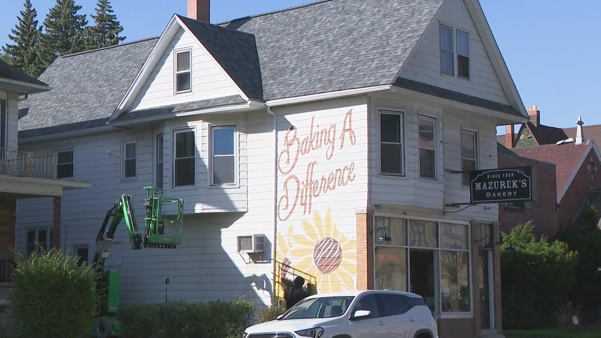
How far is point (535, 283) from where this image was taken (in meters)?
31.9

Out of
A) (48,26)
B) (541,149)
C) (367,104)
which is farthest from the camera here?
(48,26)

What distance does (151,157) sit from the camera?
27634 millimetres

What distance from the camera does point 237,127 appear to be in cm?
2575

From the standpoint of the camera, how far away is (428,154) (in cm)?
2489

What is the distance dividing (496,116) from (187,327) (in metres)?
11.4

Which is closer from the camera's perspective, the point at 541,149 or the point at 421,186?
the point at 421,186

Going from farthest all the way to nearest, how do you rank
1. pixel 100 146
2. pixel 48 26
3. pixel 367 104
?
pixel 48 26 → pixel 100 146 → pixel 367 104

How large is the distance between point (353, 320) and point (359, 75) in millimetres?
9039

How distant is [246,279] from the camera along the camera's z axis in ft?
82.9

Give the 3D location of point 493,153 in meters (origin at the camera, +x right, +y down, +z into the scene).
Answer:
(5.93, -0.49, 27.66)

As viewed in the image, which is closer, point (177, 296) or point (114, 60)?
point (177, 296)

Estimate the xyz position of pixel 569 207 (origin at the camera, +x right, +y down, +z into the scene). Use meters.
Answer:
(11.99, 1.70, 40.36)

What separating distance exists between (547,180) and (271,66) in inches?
644

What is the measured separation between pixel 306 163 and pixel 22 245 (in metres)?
12.5

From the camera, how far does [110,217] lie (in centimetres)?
2902

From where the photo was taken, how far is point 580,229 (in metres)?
35.9

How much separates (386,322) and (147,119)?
12.3m

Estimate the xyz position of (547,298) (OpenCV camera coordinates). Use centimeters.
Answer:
(886, 465, 3246)

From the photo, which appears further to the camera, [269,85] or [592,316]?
[592,316]

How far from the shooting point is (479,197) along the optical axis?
25128 millimetres

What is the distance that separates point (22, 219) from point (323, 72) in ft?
43.4

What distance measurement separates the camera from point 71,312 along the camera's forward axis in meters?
16.3
